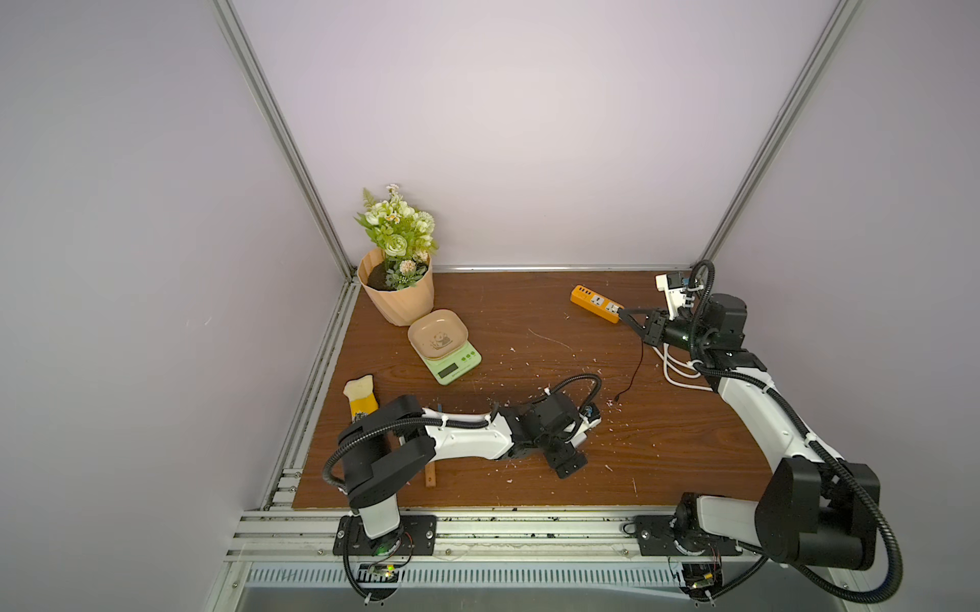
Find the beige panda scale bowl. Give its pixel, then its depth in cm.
(438, 333), 102.8 cm
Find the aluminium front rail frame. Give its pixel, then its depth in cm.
(464, 535), 76.6 cm
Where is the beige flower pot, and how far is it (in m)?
(414, 305), 0.992 m
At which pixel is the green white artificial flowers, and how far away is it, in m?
(405, 235), 0.940 m
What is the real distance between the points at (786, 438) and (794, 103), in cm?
77.7
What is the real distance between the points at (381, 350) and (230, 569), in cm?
54.4
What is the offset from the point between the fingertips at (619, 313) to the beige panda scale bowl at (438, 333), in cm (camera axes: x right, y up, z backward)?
-43.0, -6.2, -23.5
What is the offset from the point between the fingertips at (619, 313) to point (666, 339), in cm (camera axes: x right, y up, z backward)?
6.7, -4.9, 7.4
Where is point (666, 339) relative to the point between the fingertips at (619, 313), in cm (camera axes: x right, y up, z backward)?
6.8, -4.8, 7.4
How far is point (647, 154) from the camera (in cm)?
96.1
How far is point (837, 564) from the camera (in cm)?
41.3
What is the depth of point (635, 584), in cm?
70.2
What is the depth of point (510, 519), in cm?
78.3
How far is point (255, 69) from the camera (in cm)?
78.3
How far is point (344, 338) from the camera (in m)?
1.076
